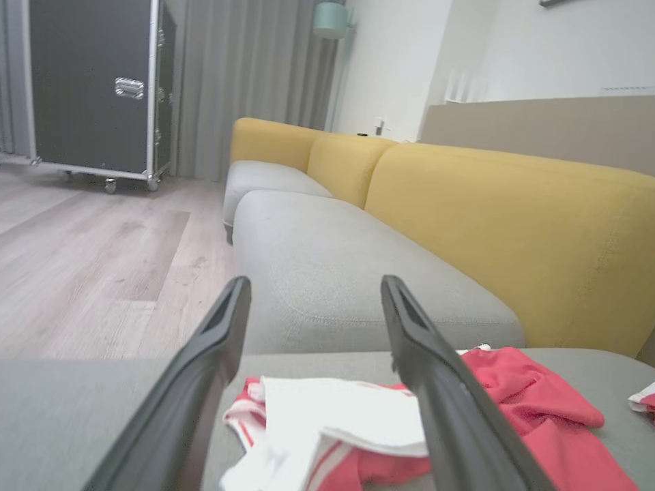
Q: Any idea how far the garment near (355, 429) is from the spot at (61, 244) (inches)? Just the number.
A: 62.7
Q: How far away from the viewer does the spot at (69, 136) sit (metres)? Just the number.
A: 1.996
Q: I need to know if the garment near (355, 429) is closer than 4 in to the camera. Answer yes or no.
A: No
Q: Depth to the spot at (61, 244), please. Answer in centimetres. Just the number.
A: 133.5
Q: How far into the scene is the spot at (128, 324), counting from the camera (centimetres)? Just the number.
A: 94.1
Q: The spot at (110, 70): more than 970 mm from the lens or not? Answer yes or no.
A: Yes
